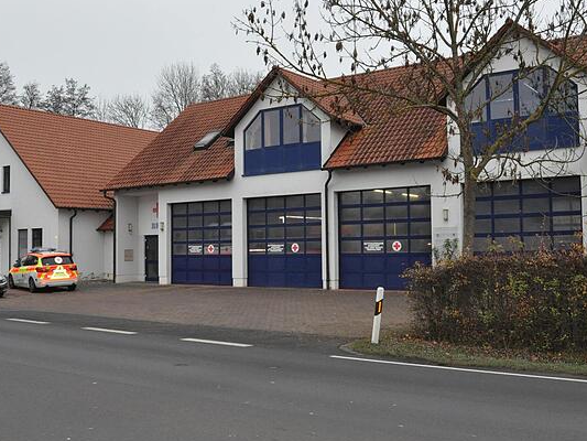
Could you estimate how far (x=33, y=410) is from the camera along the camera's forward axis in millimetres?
7312

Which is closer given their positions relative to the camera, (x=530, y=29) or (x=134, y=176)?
(x=530, y=29)

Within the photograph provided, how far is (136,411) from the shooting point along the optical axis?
288 inches

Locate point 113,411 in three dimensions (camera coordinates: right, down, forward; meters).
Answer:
(-1.79, 1.90, 7.29)

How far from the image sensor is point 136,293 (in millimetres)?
25863

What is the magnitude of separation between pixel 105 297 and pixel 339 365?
52.1 feet

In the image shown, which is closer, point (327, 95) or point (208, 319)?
point (327, 95)

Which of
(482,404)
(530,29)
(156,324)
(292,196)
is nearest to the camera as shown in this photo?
(482,404)

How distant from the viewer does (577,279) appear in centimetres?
1125

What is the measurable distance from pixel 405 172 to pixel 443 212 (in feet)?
6.13

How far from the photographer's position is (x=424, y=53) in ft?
44.1

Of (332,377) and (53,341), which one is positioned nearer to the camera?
(332,377)

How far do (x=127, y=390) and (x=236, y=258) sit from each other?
754 inches

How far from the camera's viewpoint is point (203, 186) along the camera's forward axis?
28585mm

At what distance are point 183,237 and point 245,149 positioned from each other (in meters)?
4.86

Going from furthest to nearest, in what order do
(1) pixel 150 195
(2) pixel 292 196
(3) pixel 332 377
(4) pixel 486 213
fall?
(1) pixel 150 195
(2) pixel 292 196
(4) pixel 486 213
(3) pixel 332 377

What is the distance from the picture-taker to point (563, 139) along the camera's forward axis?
2058cm

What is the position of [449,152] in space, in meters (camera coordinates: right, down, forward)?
(4.71, -2.04, 22.18)

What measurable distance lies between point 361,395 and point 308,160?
17.9 metres

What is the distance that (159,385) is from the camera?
8.80 metres

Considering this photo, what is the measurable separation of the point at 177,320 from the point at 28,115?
24.8 metres

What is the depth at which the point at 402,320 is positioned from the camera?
16.1 m

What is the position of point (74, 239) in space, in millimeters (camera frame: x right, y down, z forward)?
(-10137, 891, 33802)
